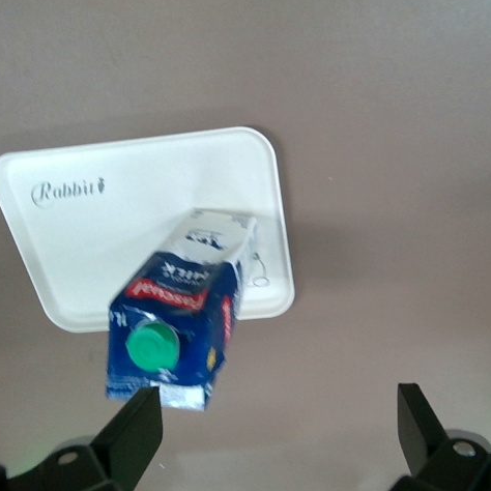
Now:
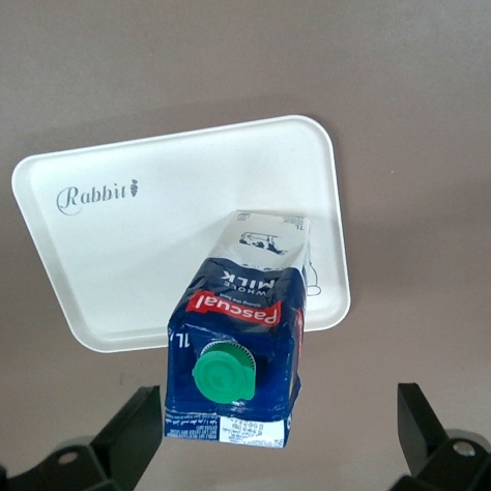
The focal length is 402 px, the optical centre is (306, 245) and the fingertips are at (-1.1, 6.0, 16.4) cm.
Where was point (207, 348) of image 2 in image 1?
[140, 326]
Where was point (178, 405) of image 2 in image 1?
[117, 372]
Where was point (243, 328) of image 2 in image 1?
[170, 311]
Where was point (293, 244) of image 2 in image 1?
[233, 241]
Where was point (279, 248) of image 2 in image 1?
[220, 244]
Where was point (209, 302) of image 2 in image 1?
[147, 290]
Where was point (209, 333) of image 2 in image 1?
[143, 314]
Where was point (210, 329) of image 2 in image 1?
[144, 312]
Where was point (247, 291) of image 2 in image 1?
[183, 281]
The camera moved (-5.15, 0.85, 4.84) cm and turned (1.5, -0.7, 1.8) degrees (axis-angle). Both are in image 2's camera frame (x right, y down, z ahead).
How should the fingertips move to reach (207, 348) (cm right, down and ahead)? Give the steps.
Match in image 1: (140, 326)
Lens distortion: small
Corrected for the turn = (140, 326) rotated by (-1.5, 0.7, -1.8) degrees = (148, 342)
Parallax in x = 148 − 207 = -59 px
Pixels from centre = 148 − 306 = -158 px
Depth = (focal length × move right − pixels from centre × move ahead) / parallax = (402 × (-5.15) − (-158) × 4.84) / (-59) = (-2070.3 − (-764.72)) / (-59) = -1305.58 / (-59) = 22.1 cm
Right of the camera = (x − centre x) × depth / focal length = (207 − 306) × 22.1 / 402 = -5.4 cm
Down from the camera = (y − centre y) × depth / focal length = (348 − 245) × 22.1 / 402 = 5.7 cm
Offset = (right, down, depth) − fingertips = (-5.4, 5.7, 22.1) − (-1.1, 6.0, 16.4) = (-4.3, -0.3, 5.7) cm
Between the fingers? no
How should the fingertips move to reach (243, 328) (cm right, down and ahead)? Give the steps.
Match in image 1: (170, 311)
Lens distortion: small
Corrected for the turn = (170, 311) rotated by (-1.5, 0.7, -1.8) degrees = (177, 326)
Parallax in x = 177 − 243 = -66 px
Pixels from centre = 177 − 306 = -129 px
Depth = (focal length × move right − pixels from centre × move ahead) / parallax = (402 × (-5.15) − (-129) × 4.84) / (-66) = (-2070.3 − (-624.36)) / (-66) = -1445.94 / (-66) = 21.9 cm
Right of the camera = (x − centre x) × depth / focal length = (243 − 306) × 21.9 / 402 = -3.4 cm
Down from the camera = (y − centre y) × depth / focal length = (328 − 245) × 21.9 / 402 = 4.5 cm
Offset = (right, down, depth) − fingertips = (-3.4, 4.5, 21.9) − (-1.1, 6.0, 16.4) = (-2.3, -1.5, 5.5) cm
Between the fingers? no
